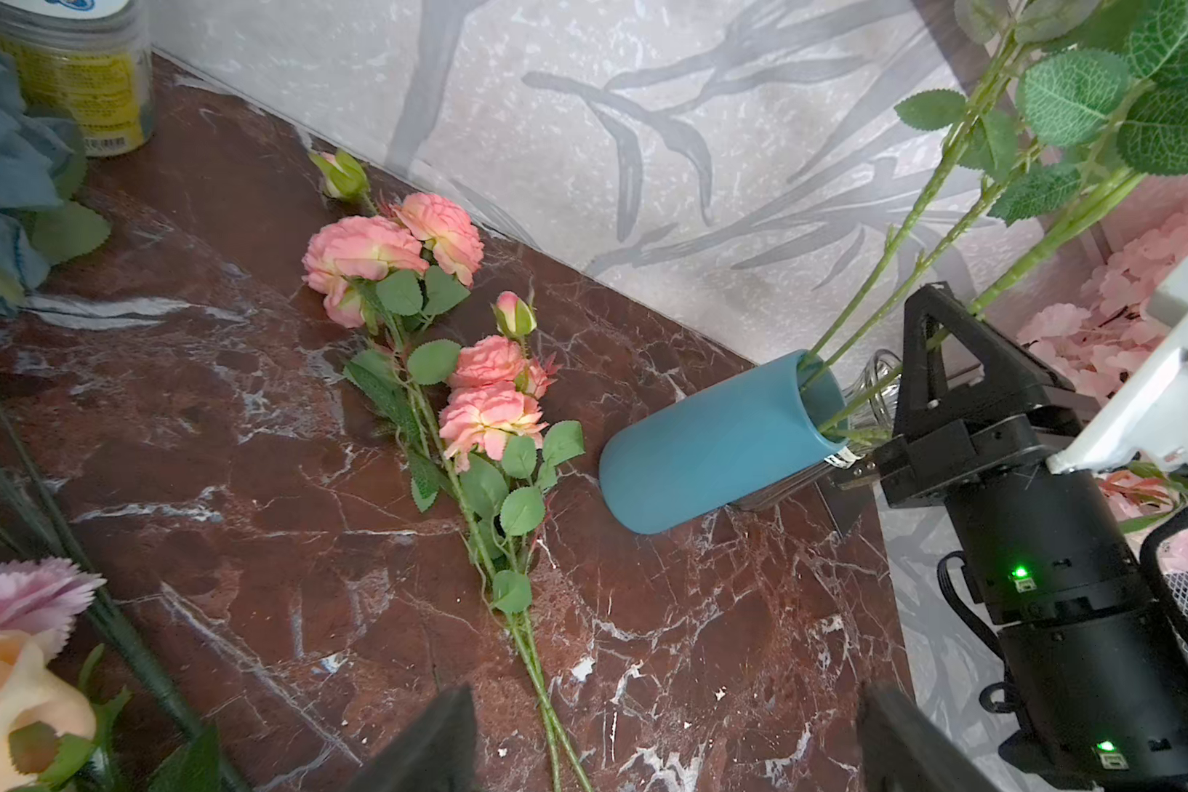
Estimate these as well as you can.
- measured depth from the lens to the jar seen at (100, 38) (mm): 248
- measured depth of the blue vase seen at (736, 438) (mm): 350
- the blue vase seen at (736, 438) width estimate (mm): 83
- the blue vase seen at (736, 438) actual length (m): 0.218
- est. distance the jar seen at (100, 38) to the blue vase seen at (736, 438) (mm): 402
